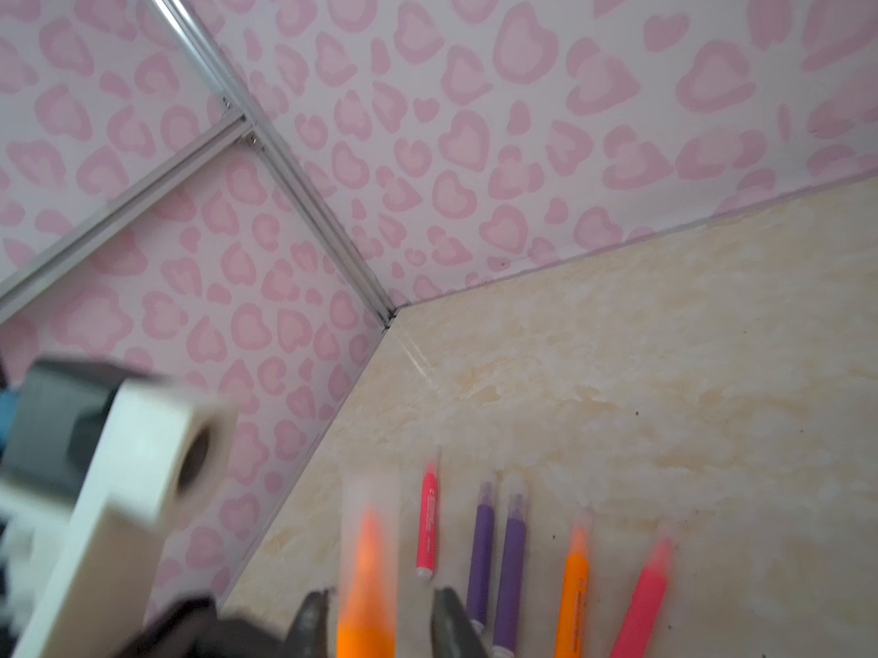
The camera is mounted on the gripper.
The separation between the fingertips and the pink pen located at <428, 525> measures 33 centimeters.
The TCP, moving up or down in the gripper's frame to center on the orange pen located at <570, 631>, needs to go 18 centimeters down.
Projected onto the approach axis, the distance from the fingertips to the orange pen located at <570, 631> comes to 12 centimeters.
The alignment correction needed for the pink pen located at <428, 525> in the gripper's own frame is 5 centimeters right and 22 centimeters down.
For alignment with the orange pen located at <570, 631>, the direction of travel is right.
